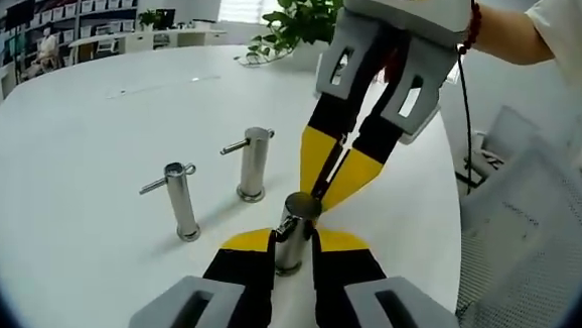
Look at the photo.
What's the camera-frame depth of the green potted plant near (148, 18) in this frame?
about 2213 mm
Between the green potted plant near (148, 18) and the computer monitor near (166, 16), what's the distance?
about 401 mm
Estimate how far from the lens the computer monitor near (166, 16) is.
about 2553 mm
